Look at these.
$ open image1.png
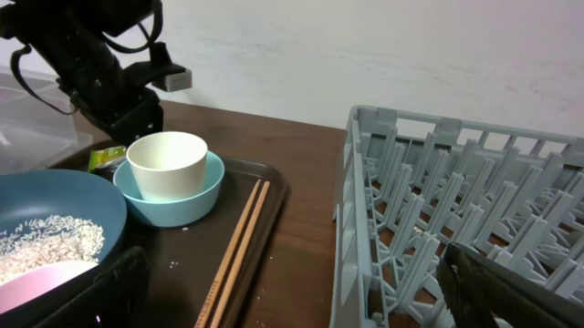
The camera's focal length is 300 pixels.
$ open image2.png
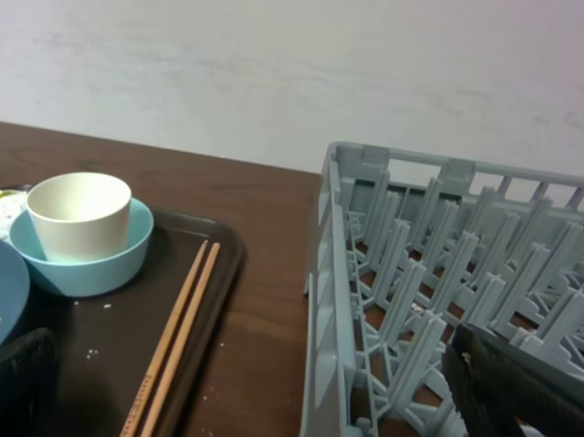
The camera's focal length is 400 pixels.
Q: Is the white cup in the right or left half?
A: left
